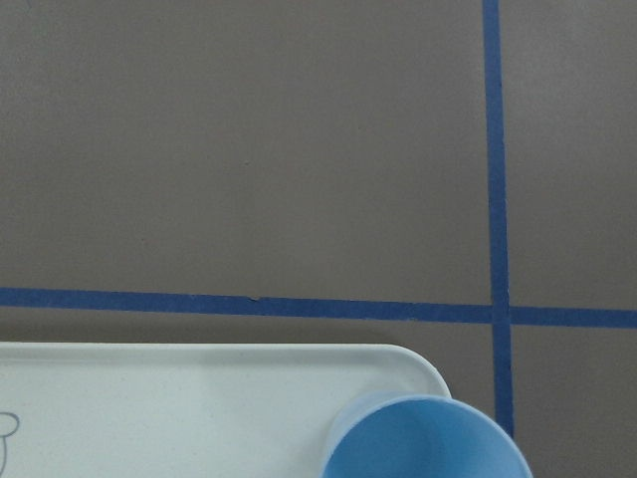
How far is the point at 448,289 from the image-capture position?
0.831ft

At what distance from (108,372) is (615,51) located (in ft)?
1.14

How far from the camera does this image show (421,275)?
0.25 meters

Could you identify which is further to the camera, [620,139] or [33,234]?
[620,139]

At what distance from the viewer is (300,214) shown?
0.26 m

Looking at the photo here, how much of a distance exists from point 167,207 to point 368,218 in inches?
4.40

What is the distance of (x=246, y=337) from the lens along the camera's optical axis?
24.5 cm

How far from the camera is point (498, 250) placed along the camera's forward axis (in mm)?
258

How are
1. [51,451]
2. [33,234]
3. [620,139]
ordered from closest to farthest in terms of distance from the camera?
[51,451]
[33,234]
[620,139]

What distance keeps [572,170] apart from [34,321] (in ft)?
1.01

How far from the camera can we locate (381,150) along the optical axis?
0.27 metres

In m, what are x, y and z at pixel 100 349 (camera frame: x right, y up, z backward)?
(-0.112, -0.055, -0.238)

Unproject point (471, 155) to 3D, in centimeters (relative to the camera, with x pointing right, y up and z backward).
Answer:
(8.8, 5.0, -26.7)

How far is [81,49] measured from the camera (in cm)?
27.1

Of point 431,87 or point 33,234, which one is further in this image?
point 431,87

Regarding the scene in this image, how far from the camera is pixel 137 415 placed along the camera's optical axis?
234 millimetres

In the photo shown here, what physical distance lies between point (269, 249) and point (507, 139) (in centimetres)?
15.2

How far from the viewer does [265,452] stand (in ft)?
0.76

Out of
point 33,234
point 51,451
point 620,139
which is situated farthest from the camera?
point 620,139

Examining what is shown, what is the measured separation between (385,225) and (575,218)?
0.357ft

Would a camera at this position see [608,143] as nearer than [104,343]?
No

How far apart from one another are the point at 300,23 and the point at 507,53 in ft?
0.41

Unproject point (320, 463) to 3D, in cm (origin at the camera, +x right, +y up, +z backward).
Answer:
(0.1, -11.1, -23.2)
